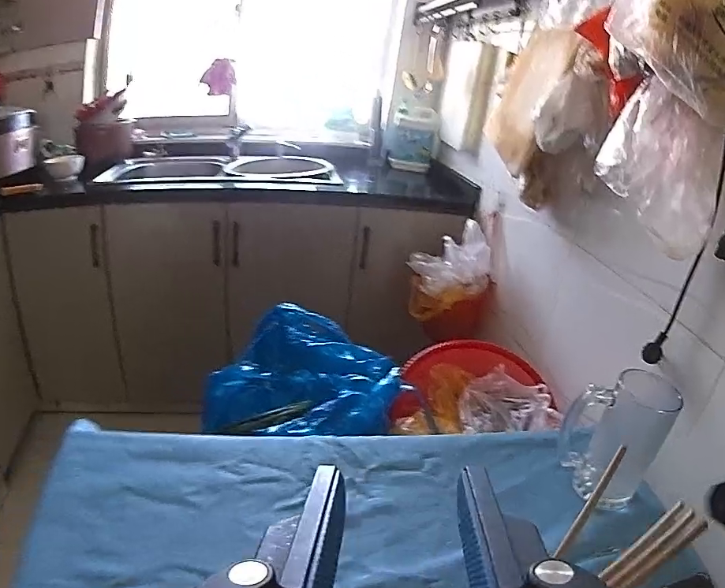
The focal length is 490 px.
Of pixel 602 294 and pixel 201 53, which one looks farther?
pixel 201 53

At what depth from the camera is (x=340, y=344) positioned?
85.5 cm

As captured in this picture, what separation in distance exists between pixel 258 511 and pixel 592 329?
0.693 meters

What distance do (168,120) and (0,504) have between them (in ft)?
4.817

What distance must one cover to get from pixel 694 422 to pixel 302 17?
1794 mm

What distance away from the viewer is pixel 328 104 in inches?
70.28

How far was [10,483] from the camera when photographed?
3.713ft

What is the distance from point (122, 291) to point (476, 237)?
1012mm

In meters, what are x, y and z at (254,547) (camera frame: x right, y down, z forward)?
(-0.102, 0.226, 0.388)

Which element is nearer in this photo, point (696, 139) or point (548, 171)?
point (696, 139)

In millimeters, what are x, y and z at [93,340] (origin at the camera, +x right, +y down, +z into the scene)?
(-861, 124, 1373)

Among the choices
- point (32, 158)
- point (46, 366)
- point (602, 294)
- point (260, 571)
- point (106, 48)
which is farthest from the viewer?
point (106, 48)

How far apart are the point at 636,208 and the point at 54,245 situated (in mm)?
1429

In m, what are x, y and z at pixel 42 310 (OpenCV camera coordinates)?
(-1.013, 0.020, 1.294)

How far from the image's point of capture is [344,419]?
68.8 centimetres

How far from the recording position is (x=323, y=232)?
135.7 centimetres

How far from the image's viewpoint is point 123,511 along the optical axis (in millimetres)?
395

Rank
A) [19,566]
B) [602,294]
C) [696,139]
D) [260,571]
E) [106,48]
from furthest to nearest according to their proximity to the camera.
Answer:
[106,48] > [602,294] > [696,139] > [19,566] > [260,571]

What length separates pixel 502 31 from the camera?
3.886ft

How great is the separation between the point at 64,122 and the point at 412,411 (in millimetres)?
1670

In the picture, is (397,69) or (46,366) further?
(397,69)

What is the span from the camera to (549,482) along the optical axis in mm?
504

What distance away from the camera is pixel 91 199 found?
1193 mm
